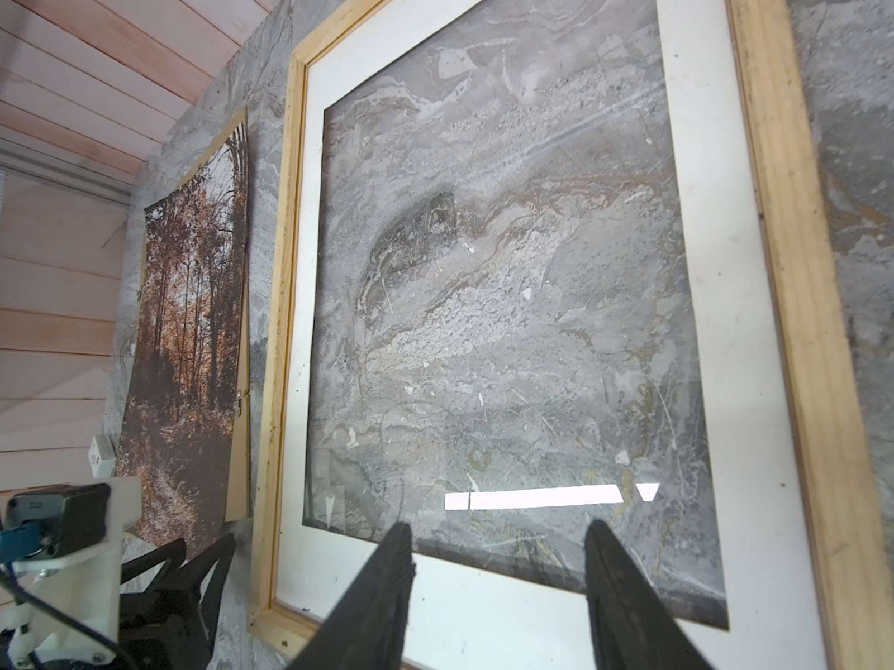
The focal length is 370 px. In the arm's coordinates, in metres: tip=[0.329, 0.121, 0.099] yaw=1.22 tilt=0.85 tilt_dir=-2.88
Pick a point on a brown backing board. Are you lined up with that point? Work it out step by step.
Brown backing board: pixel (859, 615)
Going straight down, the gripper lands at: (599, 483)
Gap right in the image ≈ 0.078 m
Gap up in the image ≈ -0.025 m
Image right, in the arm's axes = (cos(yaw), sin(yaw)) = (cos(1.22), sin(1.22)) = (0.344, 0.939)
Image up, in the arm's axes = (-sin(yaw), cos(yaw)) = (-0.939, 0.344)
Move = gap right · image right + gap up · image up = 0.078 · (0.344, 0.939) + (-0.025) · (-0.939, 0.344) = (0.050, 0.065) m
New position = tip + move = (0.329, 0.121) + (0.050, 0.065) = (0.379, 0.186) m
Distance to move = √(0.050² + 0.065²) = 0.082 m
Lined up (within 0.02 m)? 0.082 ≥ 0.02, so no
